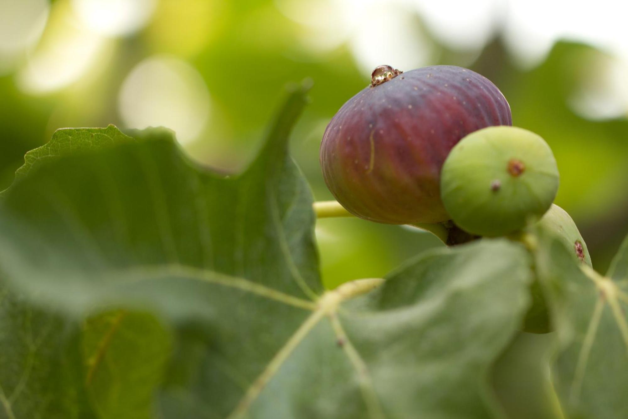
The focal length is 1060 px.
As the crow flies, the small green fig at <576, 248> to the yellow-green stem at <342, 212> is 65 mm.
Relative to the camera, the small green fig at <576, 248> sits at a depth of 262 mm.
